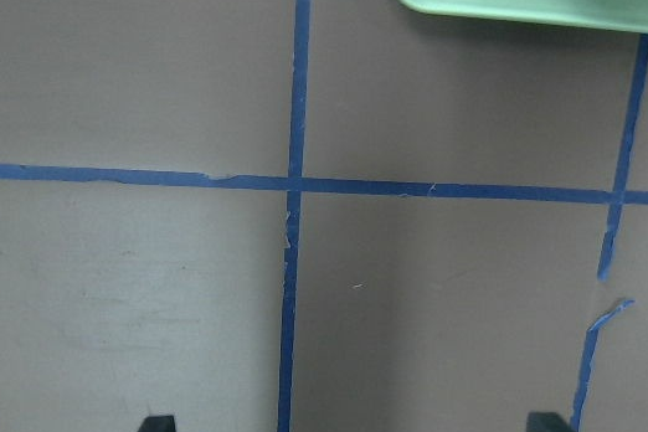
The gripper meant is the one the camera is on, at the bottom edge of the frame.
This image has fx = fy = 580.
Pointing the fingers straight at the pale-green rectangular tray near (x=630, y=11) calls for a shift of 20.1 cm right and 17.4 cm up.
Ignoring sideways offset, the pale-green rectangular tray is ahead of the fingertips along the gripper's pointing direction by 28.0 cm.
